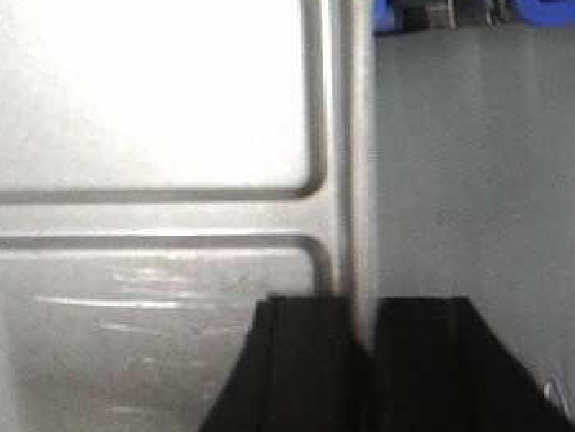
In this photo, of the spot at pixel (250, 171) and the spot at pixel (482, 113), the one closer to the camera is the spot at pixel (250, 171).
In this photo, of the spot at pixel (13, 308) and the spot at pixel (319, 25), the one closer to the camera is the spot at pixel (319, 25).
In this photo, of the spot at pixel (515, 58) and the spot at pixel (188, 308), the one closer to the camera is the spot at pixel (188, 308).
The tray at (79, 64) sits 13 centimetres from the camera.
